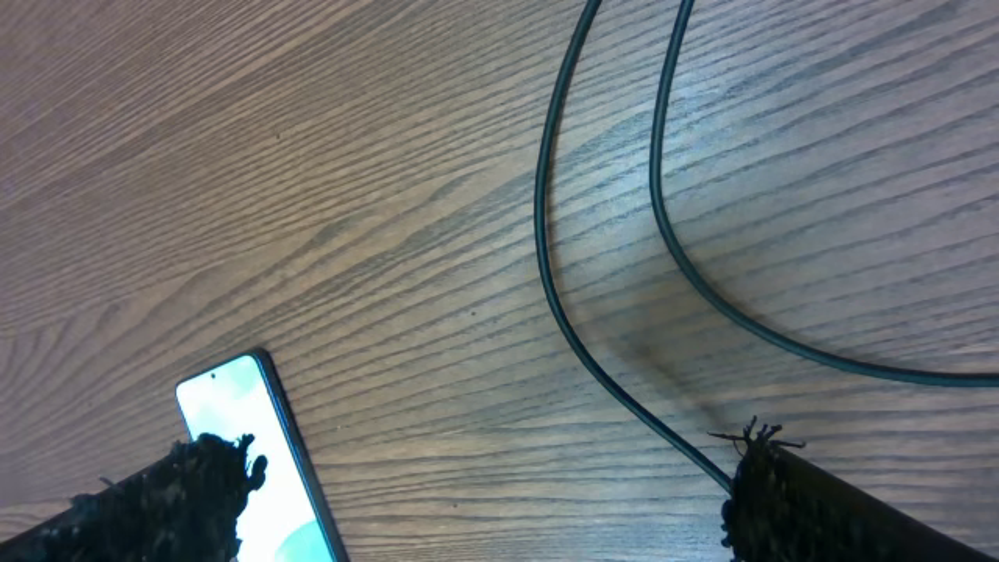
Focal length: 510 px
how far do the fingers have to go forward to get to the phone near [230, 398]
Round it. Around 16 cm forward.
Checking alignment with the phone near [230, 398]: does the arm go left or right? Left, no doubt.
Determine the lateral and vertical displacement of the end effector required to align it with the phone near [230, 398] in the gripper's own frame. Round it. Go 15 cm left and 11 cm down.
